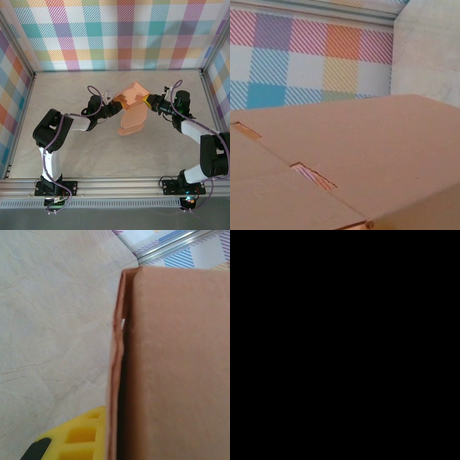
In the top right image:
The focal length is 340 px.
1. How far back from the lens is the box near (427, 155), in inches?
approximately 5.2 inches
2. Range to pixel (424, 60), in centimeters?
approximately 60.3 centimeters
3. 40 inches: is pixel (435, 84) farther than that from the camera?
no
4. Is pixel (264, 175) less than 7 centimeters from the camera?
no
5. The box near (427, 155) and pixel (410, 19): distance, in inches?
approximately 24.7 inches
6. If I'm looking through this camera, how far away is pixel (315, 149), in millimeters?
approximately 127 millimeters
